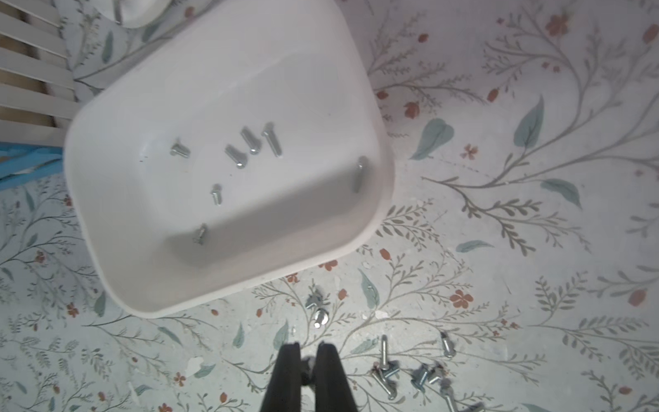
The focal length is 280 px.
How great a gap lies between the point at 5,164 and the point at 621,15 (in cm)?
49.2

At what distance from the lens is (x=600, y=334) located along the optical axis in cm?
20.5

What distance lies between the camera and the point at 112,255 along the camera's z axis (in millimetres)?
222

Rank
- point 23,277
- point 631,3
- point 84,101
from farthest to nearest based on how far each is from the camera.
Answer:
point 23,277
point 84,101
point 631,3

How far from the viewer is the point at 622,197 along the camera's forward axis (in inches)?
7.63

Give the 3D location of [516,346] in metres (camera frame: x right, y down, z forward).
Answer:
(0.136, 0.097, 0.217)

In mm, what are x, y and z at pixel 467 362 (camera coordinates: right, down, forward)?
(106, 113, 226)

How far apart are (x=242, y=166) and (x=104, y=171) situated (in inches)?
4.90

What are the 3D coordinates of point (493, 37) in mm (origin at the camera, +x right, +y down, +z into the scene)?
(111, -107, 198)

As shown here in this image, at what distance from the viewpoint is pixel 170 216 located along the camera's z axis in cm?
27.0

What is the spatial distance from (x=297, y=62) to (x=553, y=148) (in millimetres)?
192

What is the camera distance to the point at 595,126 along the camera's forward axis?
0.192 m

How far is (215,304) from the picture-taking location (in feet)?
0.892

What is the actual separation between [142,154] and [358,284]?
24.3cm

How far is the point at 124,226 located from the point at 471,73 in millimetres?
308

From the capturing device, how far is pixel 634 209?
0.193m

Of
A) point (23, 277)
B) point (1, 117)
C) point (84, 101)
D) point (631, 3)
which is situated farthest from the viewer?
point (23, 277)

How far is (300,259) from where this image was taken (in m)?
0.176

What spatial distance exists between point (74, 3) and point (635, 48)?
47.8cm

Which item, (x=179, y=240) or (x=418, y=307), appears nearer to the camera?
(x=418, y=307)

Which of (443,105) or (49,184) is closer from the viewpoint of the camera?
(443,105)

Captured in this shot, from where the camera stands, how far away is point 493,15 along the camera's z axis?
0.197 m

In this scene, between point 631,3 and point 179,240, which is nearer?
point 631,3
